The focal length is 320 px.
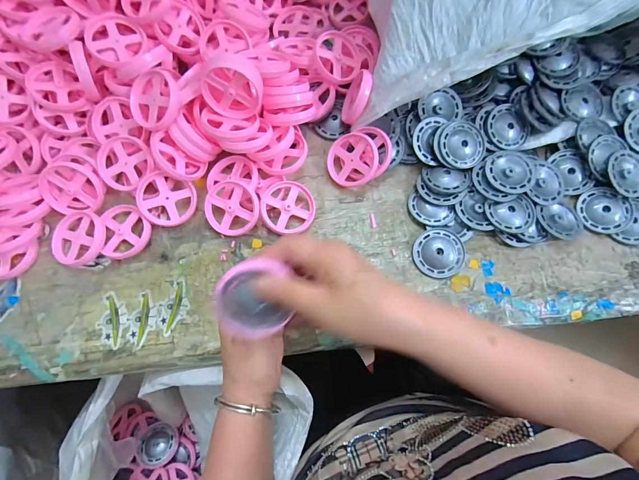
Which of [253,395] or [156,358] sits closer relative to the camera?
[253,395]

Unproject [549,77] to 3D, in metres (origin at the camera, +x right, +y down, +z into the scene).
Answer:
(0.297, -0.210, 0.414)

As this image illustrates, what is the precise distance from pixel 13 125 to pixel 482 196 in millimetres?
593

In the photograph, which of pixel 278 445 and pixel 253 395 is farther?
pixel 278 445

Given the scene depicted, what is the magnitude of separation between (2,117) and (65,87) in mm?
92

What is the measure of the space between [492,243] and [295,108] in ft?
0.956

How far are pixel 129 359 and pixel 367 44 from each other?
486 millimetres

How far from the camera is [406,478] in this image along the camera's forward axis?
214mm

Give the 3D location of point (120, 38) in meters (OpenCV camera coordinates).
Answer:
(-0.238, -0.240, 0.382)

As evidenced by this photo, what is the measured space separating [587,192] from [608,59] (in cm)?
19.5

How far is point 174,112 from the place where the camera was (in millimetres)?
357

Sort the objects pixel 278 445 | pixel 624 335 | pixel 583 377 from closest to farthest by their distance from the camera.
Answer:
pixel 583 377
pixel 278 445
pixel 624 335

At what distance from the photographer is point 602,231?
381mm

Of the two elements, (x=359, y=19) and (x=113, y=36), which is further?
(x=359, y=19)

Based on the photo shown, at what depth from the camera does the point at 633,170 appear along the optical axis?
388 millimetres

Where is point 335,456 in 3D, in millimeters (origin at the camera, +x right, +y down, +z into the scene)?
(14, 193, 285)

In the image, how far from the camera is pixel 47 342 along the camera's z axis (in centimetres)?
34.9

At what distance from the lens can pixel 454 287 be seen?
0.367 meters

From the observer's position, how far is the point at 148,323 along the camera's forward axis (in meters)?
0.357

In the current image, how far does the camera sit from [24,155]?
16.05 inches

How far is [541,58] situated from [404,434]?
0.488 metres

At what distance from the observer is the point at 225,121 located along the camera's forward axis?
36.9 centimetres

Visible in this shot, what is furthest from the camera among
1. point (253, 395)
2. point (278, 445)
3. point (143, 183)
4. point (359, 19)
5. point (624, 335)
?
point (624, 335)
